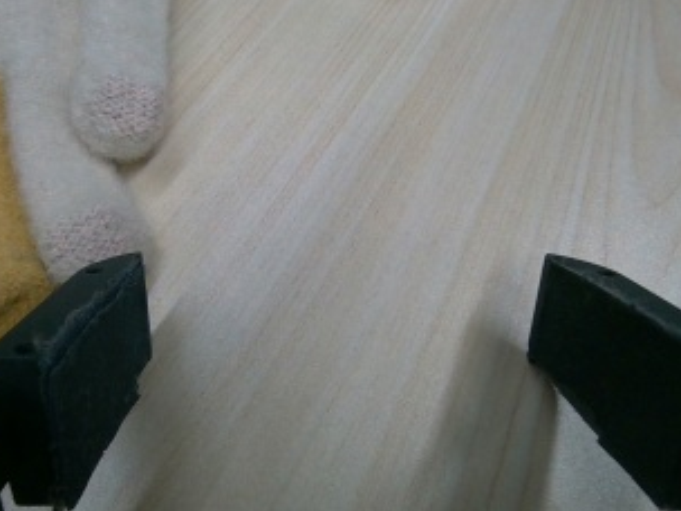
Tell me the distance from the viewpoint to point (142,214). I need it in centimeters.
It's roughly 11.6 cm from the lens.
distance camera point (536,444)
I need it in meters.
Roughly 0.101 m from the viewpoint.
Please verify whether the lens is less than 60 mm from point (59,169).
no
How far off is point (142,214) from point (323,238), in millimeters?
About 45 mm.
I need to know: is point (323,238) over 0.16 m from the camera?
no
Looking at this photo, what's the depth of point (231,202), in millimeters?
It's about 120 mm away.
